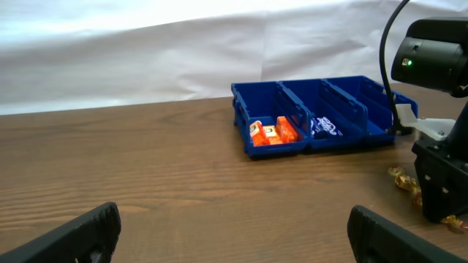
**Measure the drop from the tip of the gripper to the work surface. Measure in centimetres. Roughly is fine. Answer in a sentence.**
The drop is 17 centimeters.

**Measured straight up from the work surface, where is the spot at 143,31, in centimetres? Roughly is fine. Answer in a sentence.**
It's 17 centimeters up.

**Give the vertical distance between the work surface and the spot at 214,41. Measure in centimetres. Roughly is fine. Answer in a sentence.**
Its height is 14 centimeters.

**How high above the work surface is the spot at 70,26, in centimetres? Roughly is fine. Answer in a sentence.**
It's 19 centimeters up.

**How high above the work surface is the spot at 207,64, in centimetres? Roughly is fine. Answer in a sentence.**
Its height is 9 centimeters.

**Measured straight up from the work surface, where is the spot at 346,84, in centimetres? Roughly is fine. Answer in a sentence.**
It's 6 centimeters up.

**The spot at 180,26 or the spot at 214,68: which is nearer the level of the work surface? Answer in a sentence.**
It's the spot at 214,68.

